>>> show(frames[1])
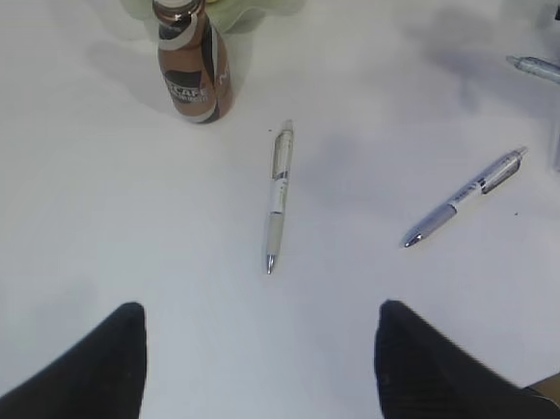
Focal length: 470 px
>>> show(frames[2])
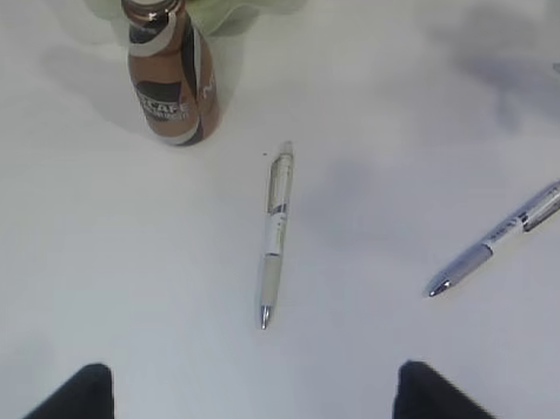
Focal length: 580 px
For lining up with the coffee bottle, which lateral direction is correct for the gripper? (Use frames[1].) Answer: left
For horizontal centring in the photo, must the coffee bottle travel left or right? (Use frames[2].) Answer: right
